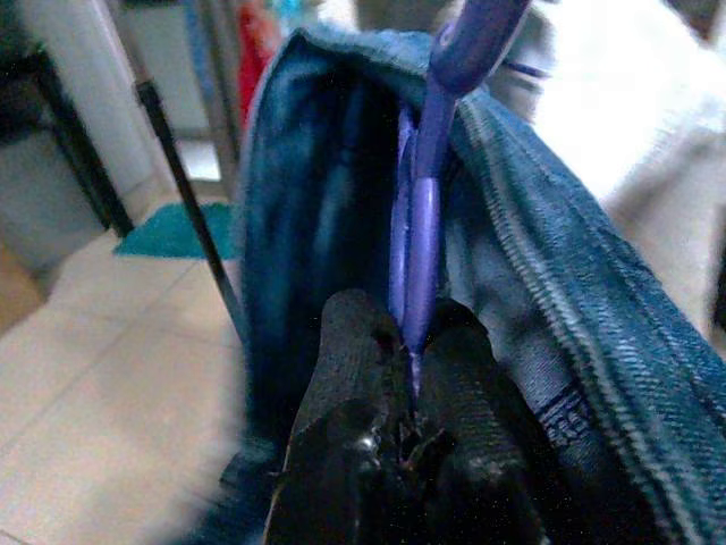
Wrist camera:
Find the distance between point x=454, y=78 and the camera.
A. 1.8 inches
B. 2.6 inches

B. 2.6 inches

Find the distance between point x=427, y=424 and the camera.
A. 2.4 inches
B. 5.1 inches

A. 2.4 inches

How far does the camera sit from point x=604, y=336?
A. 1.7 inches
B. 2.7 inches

B. 2.7 inches

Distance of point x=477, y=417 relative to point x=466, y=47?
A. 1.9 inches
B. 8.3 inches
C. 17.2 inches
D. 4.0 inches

A. 1.9 inches

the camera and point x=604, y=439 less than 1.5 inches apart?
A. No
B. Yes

A. No

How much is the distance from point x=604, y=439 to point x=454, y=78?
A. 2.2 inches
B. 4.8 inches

A. 2.2 inches

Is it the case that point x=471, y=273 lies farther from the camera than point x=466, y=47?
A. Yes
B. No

A. Yes

